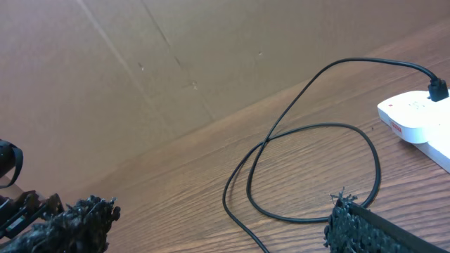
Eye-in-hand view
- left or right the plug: right
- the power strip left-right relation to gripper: right
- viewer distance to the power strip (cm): 25.0
